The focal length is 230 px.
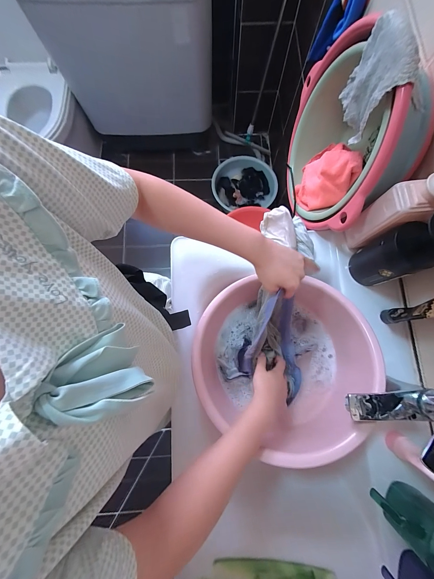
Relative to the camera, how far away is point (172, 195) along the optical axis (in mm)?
339

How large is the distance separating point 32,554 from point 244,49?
69.70 inches

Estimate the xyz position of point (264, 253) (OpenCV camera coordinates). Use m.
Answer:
(0.074, -0.057, 0.358)

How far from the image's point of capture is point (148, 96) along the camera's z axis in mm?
1385

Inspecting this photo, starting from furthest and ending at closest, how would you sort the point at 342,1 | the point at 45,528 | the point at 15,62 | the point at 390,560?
the point at 15,62 > the point at 342,1 > the point at 390,560 > the point at 45,528

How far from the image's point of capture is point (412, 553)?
407mm

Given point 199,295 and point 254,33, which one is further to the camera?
point 254,33

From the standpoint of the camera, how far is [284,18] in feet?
3.389

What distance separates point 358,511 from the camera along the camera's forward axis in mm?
470

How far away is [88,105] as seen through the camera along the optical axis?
142.8 cm

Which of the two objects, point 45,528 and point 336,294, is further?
point 336,294

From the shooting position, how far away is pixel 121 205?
0.949 ft

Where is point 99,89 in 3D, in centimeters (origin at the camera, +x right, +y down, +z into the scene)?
(-67.0, -114.6, 132.7)

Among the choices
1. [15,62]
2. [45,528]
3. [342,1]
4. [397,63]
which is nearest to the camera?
[45,528]

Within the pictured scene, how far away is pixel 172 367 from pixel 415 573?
53.3 centimetres

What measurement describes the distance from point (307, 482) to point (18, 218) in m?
0.694

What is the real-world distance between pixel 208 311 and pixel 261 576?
1.561 feet

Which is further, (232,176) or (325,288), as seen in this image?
(232,176)

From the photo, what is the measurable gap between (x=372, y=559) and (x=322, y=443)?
0.247 m

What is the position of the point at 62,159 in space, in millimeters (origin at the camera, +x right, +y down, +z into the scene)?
(-146, -124, 222)

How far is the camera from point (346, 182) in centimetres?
54.5

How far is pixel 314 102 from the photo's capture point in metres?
0.535

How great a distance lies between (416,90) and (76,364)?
0.581m
